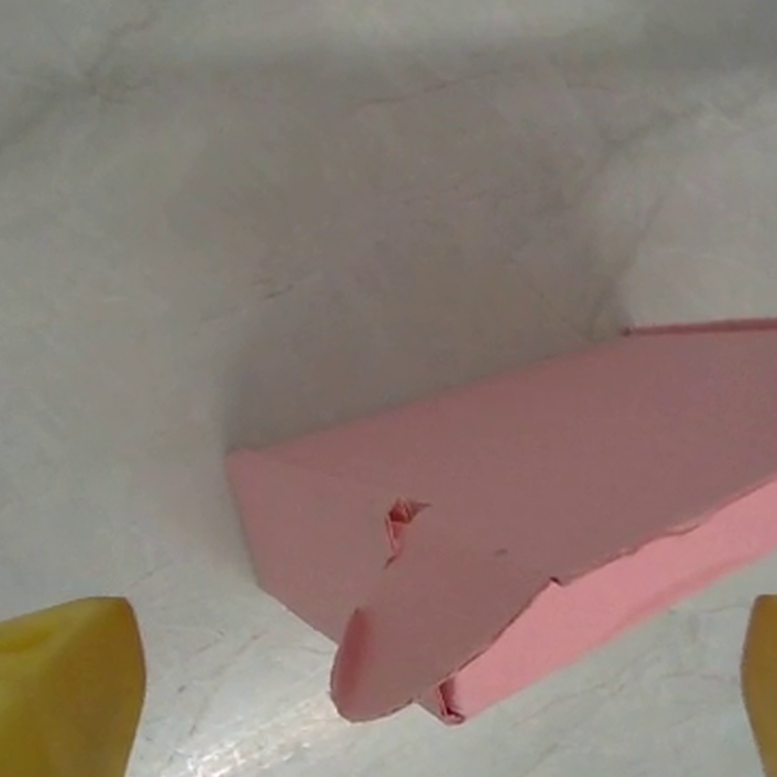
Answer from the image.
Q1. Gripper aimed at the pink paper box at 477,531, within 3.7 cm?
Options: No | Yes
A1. Yes

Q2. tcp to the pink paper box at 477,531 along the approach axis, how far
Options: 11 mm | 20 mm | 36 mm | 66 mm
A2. 36 mm

